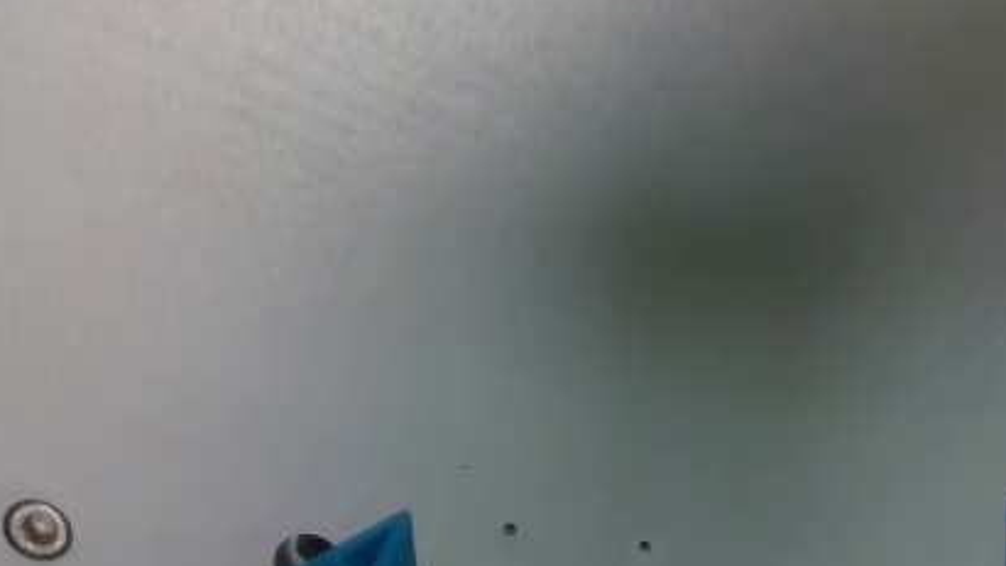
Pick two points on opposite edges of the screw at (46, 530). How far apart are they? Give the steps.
Physical size ≈ 1.8 cm
Edge pixels: (3, 530), (72, 530)
Size in the image = 72 - 3 = 69 px
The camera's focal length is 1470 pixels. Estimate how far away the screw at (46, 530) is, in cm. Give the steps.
Depth = focal length · physical size / size in the image = 1470 · 1.8 / 69 = 38.3 cm
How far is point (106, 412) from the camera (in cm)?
38.6
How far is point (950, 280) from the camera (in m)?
0.371
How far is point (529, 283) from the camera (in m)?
0.371
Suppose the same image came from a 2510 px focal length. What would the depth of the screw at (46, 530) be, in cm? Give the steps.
Depth = focal length · physical size / size in the image = 2510 · 1.8 / 69 = 65.5 cm
